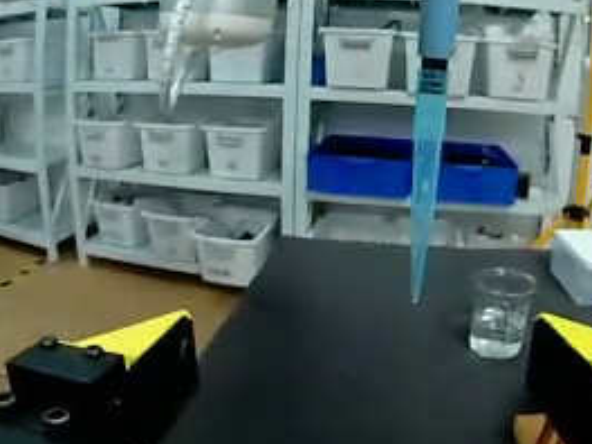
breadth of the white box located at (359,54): 0.24 metres.
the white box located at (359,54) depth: 1.80 metres.
